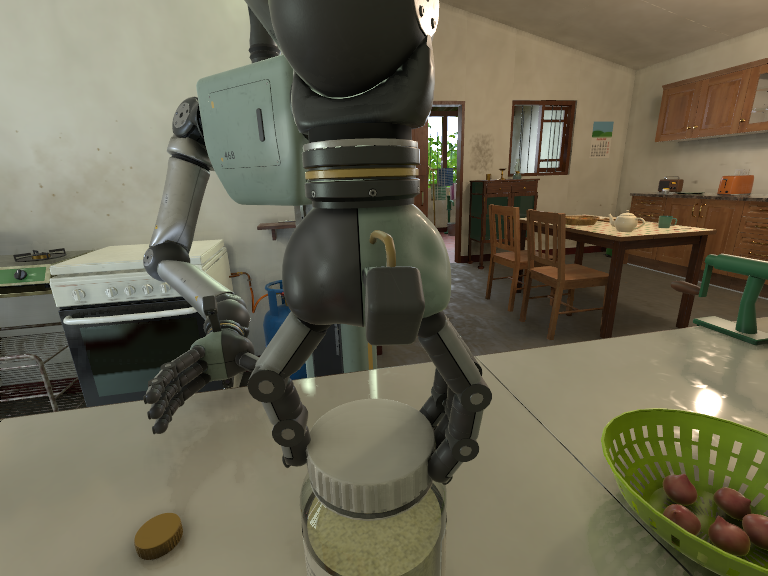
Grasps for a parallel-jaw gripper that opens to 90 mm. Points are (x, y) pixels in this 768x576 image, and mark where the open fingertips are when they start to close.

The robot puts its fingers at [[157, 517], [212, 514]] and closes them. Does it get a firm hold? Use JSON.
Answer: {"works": false, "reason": "slips"}

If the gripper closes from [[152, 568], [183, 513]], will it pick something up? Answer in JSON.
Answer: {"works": true}

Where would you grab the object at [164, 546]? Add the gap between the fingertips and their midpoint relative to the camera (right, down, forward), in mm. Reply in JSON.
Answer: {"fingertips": [[122, 559], [194, 520]], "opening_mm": 62, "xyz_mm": [-217, 243, 358]}

